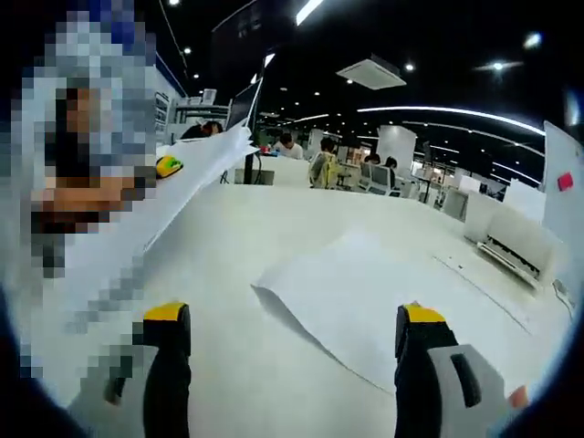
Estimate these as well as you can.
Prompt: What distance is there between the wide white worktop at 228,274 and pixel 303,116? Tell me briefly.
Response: Somewhere around 5.272 meters.

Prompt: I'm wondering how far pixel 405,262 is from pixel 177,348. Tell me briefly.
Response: Best guess: 0.284 meters.

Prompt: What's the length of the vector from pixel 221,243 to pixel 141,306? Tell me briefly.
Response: Best guess: 0.131 meters.

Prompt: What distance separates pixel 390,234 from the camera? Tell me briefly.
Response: Close to 0.338 meters.

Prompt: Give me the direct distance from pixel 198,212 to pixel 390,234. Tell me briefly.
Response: That's roughly 0.359 meters.

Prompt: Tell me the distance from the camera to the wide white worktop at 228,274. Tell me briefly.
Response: The wide white worktop at 228,274 sits about 0.176 meters away.

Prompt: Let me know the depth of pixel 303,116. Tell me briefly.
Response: Depth: 4.588 meters.

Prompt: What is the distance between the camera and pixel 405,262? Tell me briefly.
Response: The depth is 0.242 meters.

